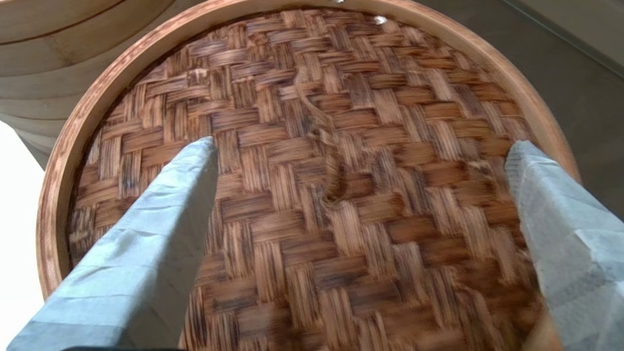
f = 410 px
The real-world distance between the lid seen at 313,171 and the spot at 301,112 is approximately 38 millimeters.
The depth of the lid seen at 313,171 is 212 millimeters.
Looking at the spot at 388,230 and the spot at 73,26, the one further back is the spot at 73,26.
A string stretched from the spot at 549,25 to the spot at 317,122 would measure 501 millimeters.
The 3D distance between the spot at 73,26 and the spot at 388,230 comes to 251 millimeters.
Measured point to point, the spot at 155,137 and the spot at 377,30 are 151 millimeters apart.
